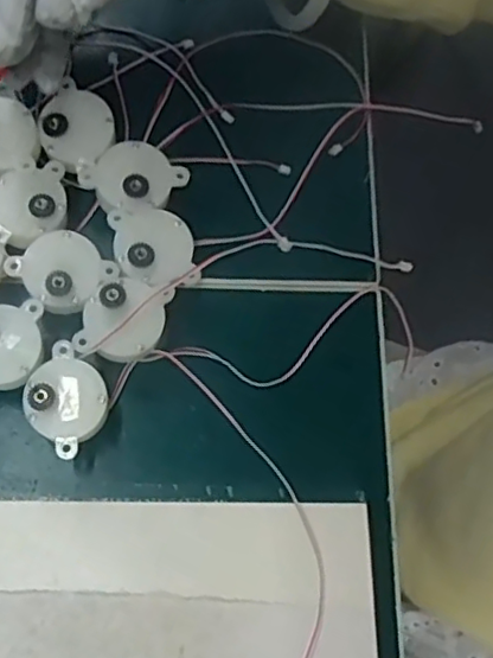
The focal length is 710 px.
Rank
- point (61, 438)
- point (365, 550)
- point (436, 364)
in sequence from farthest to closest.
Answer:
point (436, 364) > point (365, 550) > point (61, 438)

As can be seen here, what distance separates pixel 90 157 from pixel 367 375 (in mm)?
149

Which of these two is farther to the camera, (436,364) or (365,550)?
(436,364)

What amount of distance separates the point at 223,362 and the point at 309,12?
0.154 meters

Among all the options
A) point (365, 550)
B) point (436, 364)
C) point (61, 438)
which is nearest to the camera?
point (61, 438)

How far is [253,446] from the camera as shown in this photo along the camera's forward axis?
29.4 centimetres

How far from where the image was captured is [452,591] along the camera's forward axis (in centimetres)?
27.9

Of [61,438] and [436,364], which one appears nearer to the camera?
[61,438]

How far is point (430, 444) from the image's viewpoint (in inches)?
15.56

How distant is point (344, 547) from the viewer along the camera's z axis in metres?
0.286

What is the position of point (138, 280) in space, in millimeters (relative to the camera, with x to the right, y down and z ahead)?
(-44, -19, 286)

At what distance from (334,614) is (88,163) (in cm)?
20.8

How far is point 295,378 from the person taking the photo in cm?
30.5

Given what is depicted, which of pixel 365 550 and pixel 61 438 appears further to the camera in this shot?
pixel 365 550

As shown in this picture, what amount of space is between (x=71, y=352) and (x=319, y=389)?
0.105 m

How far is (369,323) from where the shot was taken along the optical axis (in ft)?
1.055

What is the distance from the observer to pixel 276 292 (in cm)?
32.0

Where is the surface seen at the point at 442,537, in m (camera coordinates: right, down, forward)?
(0.080, 0.088, 0.305)

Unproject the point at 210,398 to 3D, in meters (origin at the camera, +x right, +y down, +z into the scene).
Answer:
(-0.016, 0.030, 0.297)

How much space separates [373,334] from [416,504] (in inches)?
3.57

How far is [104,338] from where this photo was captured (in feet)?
0.904

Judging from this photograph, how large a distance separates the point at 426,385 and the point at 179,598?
0.920 feet

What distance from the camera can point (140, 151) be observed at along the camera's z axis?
304 mm
